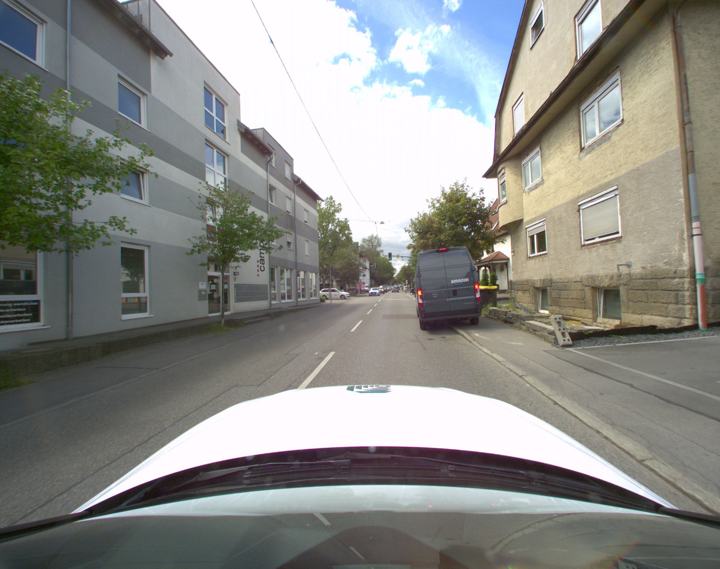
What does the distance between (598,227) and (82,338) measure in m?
16.2

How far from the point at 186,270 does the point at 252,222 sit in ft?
12.8

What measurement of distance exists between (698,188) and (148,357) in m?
13.8

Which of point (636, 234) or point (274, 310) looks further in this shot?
point (274, 310)

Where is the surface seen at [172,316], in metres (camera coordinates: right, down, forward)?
(-7.88, 1.36, 10.99)

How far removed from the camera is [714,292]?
6.06 meters

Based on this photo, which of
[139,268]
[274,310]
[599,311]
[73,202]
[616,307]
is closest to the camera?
[73,202]

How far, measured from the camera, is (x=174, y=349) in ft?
25.1

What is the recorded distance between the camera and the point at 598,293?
9015 millimetres

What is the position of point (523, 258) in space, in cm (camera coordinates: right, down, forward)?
(788, -118, 1339)

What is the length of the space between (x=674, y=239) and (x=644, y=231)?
0.76 meters

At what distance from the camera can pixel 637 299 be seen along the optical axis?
7.37m

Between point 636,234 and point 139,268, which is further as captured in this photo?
point 139,268

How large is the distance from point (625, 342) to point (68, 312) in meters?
14.3

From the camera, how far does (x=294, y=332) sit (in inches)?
402

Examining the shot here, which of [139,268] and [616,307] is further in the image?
[139,268]

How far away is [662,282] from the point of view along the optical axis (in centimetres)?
669

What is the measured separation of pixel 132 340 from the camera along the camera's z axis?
7948 millimetres

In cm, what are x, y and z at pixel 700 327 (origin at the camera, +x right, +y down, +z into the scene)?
(745, 97, 599)

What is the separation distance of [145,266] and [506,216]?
16366 millimetres

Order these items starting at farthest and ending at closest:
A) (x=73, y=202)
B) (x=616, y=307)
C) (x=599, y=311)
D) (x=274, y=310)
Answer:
(x=274, y=310) → (x=599, y=311) → (x=616, y=307) → (x=73, y=202)

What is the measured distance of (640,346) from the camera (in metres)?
5.47

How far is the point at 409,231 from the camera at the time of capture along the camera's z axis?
2068cm
